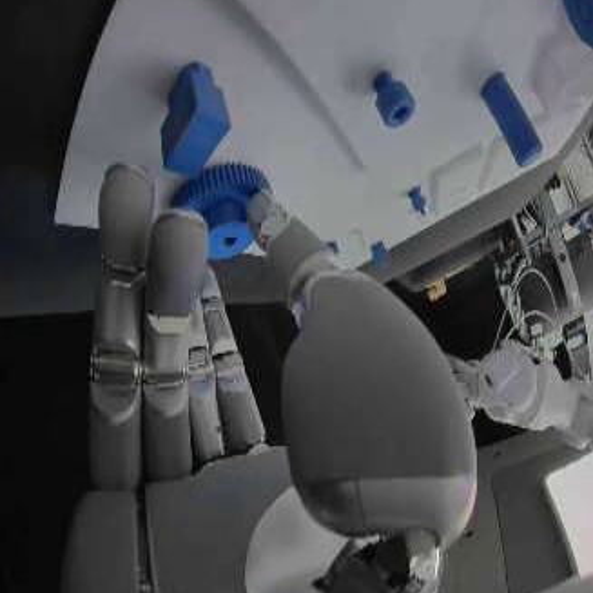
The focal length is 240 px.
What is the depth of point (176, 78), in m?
0.066
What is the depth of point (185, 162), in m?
0.068
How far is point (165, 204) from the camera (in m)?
0.120
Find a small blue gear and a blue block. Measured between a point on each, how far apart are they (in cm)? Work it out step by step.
Small blue gear: pixel (222, 193), depth ~ 11.9 cm
Blue block: pixel (198, 118), depth ~ 5.7 cm
Gap in the image plane ~ 0.8 cm
Depth gap = 11.9 - 5.7 = 6.2 cm
Distance = sqrt(gap in the image plane**2 + depth gap**2) = sqrt(0.8**2 + 6.2**2) = 6.3 cm
